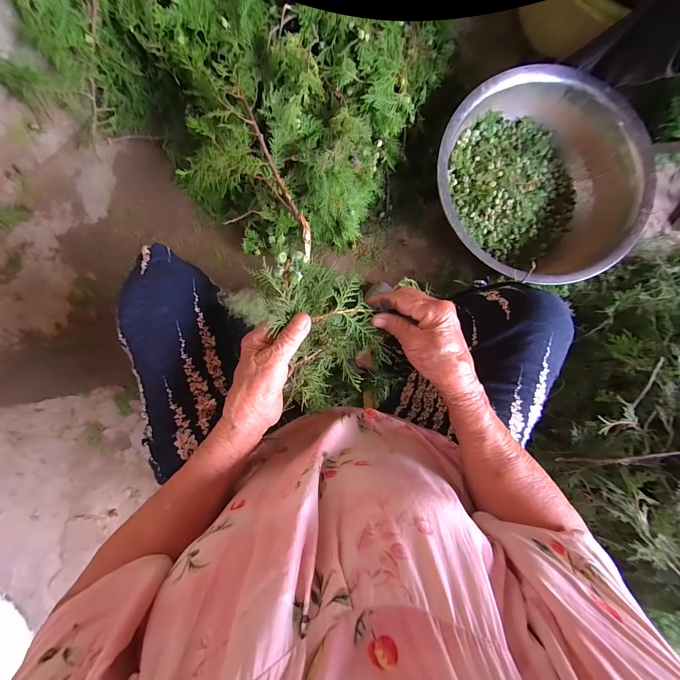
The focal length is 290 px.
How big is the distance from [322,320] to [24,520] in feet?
3.151

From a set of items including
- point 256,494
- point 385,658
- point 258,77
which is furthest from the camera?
point 258,77

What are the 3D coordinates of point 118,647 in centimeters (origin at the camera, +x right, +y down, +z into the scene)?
(-12.1, 16.8, 16.0)

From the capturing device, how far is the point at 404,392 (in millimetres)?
456

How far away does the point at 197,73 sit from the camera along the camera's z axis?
54.2 centimetres

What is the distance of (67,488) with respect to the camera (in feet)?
2.374

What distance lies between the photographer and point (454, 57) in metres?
0.724

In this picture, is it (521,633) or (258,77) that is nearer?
(521,633)

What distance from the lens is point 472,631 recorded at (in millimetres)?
163

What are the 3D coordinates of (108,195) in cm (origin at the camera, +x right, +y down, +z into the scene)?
(-57.5, -35.7, 72.9)

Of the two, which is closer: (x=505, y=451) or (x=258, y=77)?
(x=505, y=451)

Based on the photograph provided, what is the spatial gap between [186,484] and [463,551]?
8.98 inches

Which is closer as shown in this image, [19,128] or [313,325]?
[313,325]

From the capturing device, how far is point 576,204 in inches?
28.76

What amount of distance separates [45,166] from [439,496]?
1.053m

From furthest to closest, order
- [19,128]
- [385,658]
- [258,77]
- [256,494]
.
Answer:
[19,128] → [258,77] → [256,494] → [385,658]

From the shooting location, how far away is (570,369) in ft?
1.920

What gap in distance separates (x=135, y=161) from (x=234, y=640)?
0.932m

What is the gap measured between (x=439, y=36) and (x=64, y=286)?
1056 millimetres

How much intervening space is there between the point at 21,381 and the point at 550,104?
141.0 cm

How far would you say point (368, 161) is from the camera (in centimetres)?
64.2

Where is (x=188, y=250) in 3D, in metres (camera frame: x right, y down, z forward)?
(-0.389, -0.231, 0.755)

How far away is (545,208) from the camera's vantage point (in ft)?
2.388
